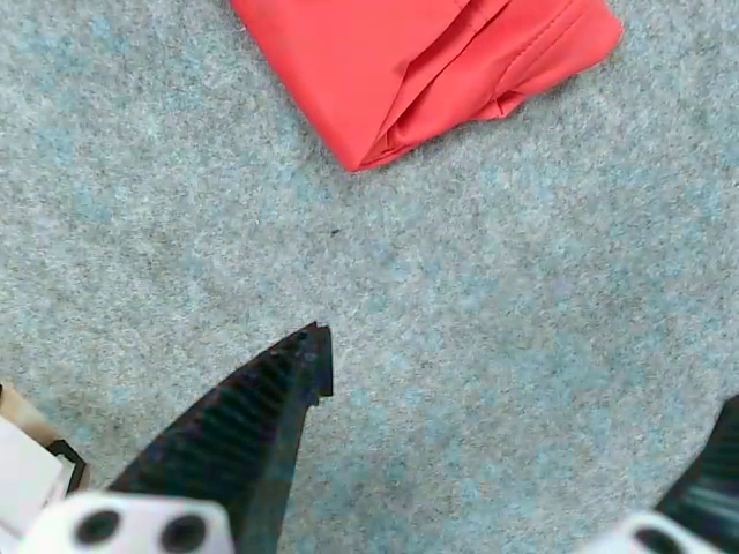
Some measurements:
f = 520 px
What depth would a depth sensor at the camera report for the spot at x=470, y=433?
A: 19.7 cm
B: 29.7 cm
B
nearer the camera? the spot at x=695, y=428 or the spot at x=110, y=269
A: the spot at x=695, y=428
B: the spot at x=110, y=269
B
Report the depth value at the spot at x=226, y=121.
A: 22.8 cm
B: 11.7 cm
A
